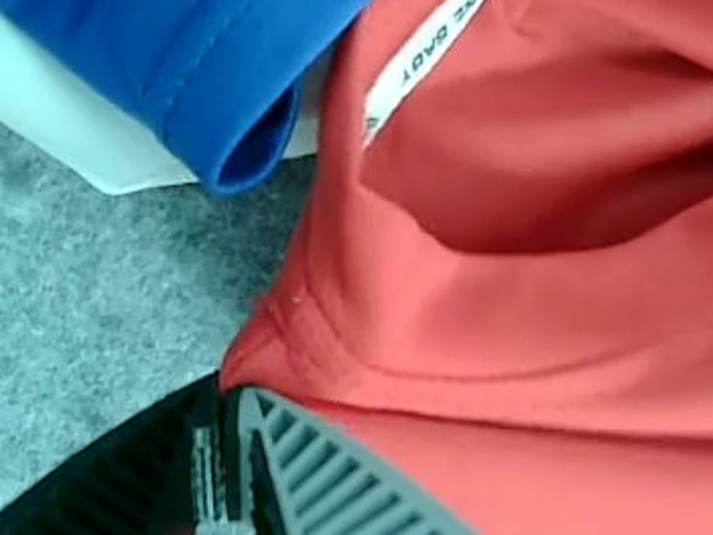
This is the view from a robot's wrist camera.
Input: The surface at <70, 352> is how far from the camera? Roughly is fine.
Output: 0.16 m.
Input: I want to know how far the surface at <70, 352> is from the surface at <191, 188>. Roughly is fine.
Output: 0.04 m.
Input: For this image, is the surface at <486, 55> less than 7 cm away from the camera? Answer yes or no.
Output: No.
